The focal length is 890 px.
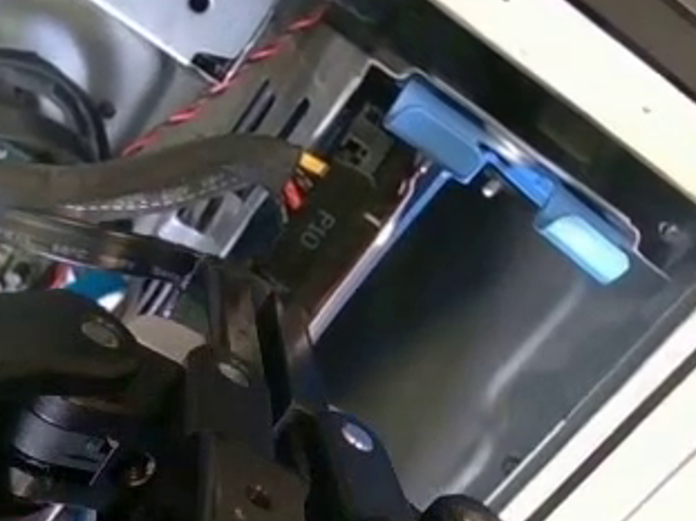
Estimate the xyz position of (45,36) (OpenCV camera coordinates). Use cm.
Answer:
(-9.5, -7.1, 27.7)

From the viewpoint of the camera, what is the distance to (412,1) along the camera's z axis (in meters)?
0.152

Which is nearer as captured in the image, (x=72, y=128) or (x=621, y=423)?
(x=621, y=423)

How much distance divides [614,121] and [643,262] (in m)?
0.036

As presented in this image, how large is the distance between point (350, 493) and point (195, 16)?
124 mm

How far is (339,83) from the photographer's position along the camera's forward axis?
6.21 inches

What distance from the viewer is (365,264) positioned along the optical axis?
0.556 feet

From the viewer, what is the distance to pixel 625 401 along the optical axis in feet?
0.534

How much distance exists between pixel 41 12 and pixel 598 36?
0.196 m

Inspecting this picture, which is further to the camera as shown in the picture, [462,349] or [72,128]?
[72,128]

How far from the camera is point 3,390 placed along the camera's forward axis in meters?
0.092

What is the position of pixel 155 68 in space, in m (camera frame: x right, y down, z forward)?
(-0.062, -0.062, 0.286)

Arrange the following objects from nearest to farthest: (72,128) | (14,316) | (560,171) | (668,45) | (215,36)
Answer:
1. (14,316)
2. (668,45)
3. (560,171)
4. (215,36)
5. (72,128)

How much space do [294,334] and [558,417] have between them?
6.0cm

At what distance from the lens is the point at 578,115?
151mm

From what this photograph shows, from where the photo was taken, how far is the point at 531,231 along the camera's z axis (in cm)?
22.7

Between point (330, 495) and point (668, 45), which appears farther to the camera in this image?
point (668, 45)

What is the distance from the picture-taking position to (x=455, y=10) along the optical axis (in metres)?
0.133

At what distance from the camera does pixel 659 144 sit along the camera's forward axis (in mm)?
144

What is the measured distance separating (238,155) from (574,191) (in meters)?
0.058

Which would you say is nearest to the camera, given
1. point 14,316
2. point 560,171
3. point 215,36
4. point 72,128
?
point 14,316

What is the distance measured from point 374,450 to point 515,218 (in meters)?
0.124

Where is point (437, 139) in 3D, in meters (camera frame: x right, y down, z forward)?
(0.014, -0.019, 0.149)
